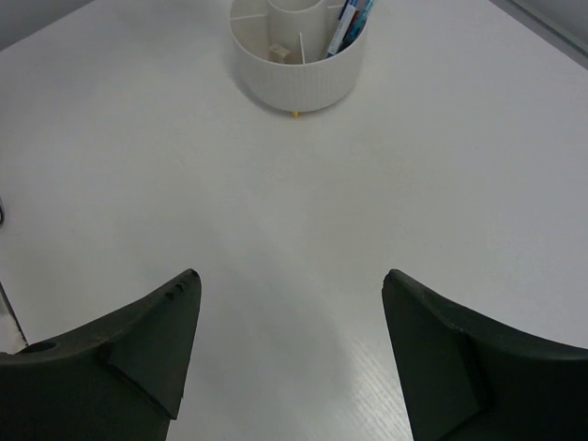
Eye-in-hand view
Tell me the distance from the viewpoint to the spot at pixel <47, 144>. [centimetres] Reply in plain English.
The estimated depth of the spot at pixel <47, 144> from the camera is 45.8 centimetres.
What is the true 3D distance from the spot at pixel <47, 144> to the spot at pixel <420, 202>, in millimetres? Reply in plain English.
The spot at pixel <47, 144> and the spot at pixel <420, 202> sit about 455 millimetres from each other.
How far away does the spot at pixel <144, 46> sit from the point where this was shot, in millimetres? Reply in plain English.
The camera is separated from the spot at pixel <144, 46> by 507 millimetres.
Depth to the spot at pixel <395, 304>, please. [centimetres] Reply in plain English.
The distance from the camera to the spot at pixel <395, 304> is 13.0 centimetres.
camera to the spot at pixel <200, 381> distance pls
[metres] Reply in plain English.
The distance from the camera to the spot at pixel <200, 381> is 0.346 metres.
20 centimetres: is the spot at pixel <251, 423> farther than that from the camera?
yes
